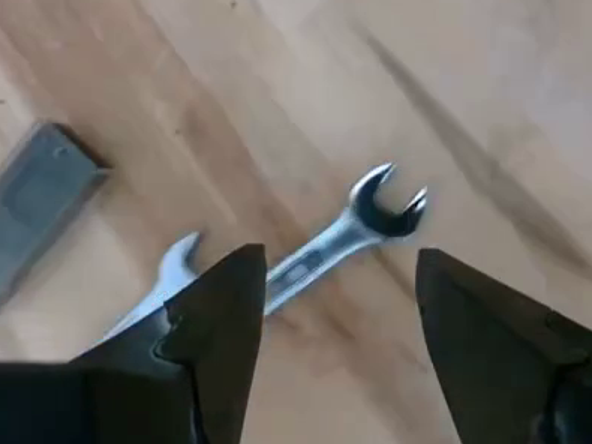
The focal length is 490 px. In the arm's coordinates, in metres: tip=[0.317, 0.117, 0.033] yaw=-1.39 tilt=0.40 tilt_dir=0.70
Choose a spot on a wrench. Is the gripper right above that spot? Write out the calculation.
Wrench: pixel (366, 227)
Spot straight below the gripper: (358, 239)
Gap right in the image ≈ 0.003 m
Gap up in the image ≈ 0.004 m
Image right, in the arm's axes = (cos(yaw), sin(yaw)) = (cos(-1.39), sin(-1.39)) = (0.180, -0.984)
Image up, in the arm's axes = (-sin(yaw), cos(yaw)) = (0.984, 0.180)
Move = gap right · image right + gap up · image up = 0.003 · (0.180, -0.984) + 0.004 · (0.984, 0.180) = (0.004, -0.002) m
Goal = tip + move = (0.317, 0.117) + (0.004, -0.002) = (0.321, 0.115) m
Length of the move = √(0.004² + (-0.002)²) = 0.004 m
Lined up (within 0.02 m)? 0.004 < 0.02, so yes
